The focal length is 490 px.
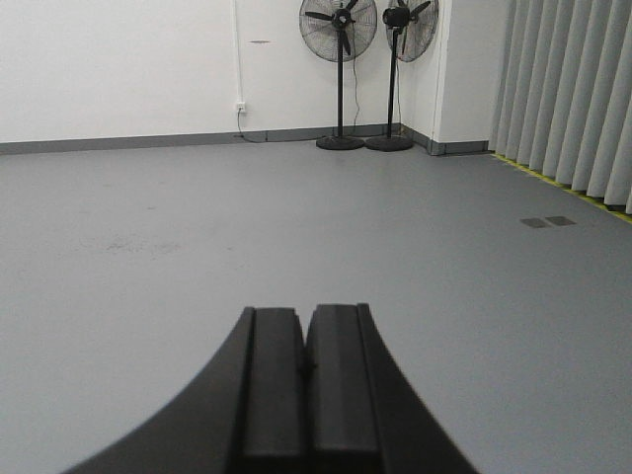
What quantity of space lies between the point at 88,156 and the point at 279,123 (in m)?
1.514

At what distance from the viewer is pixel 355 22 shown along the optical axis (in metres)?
3.776

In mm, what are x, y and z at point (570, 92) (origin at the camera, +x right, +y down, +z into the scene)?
(1508, -707, 2795)

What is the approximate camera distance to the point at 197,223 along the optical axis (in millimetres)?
2500

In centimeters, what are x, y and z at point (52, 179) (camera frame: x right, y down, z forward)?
(-165.7, -24.6, 323.2)

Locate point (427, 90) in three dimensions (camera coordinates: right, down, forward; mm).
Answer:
(921, -952, 3686)

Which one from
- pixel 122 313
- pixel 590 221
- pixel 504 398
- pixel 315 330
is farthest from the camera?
pixel 590 221

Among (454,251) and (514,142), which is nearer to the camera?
(454,251)

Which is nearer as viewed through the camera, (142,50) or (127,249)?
(127,249)

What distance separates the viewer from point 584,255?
211.5cm

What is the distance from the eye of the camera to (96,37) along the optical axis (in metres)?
3.613

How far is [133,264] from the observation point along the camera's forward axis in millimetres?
2107

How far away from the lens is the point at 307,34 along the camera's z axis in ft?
12.535

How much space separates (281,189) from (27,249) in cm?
138.5

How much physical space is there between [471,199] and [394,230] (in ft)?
2.119

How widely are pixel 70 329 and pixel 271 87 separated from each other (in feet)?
9.047

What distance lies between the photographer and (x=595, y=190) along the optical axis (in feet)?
8.576

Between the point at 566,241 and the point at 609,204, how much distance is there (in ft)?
1.601

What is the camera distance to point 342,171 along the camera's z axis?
3325 mm

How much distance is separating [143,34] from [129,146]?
34.25 inches

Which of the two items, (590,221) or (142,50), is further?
(142,50)

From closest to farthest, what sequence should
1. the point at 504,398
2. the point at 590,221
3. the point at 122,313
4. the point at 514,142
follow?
1. the point at 504,398
2. the point at 122,313
3. the point at 590,221
4. the point at 514,142

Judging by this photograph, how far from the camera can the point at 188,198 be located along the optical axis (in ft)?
9.351
